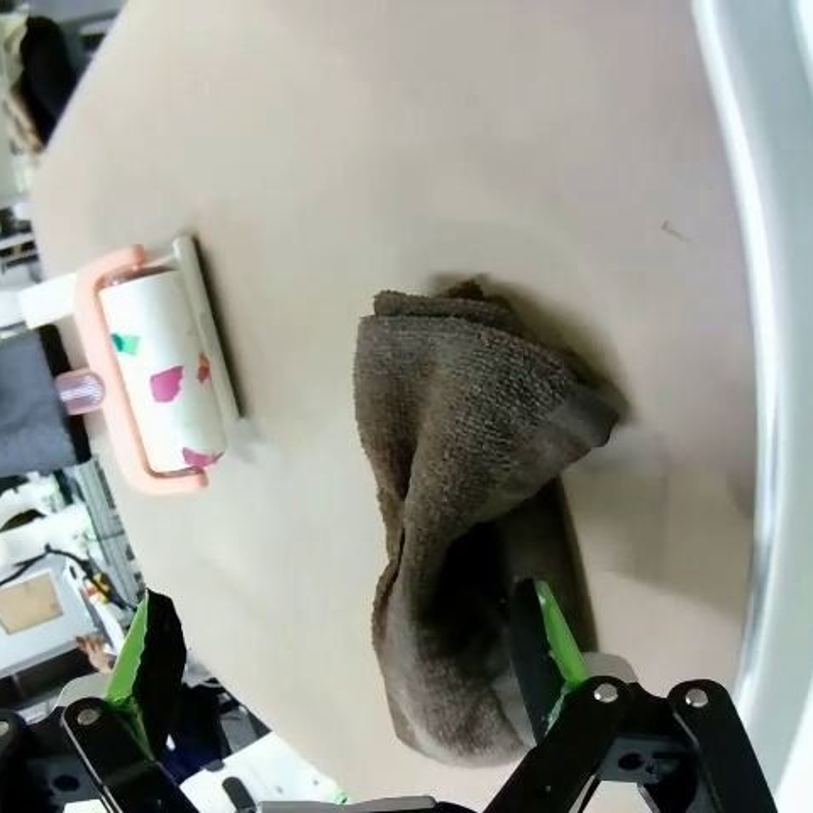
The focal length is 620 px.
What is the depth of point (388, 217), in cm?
20.1
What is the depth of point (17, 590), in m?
2.676
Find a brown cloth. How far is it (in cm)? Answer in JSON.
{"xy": [476, 414], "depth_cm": 14.9}
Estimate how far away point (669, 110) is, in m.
0.111
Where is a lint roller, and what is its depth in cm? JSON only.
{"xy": [156, 380], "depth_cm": 30.9}
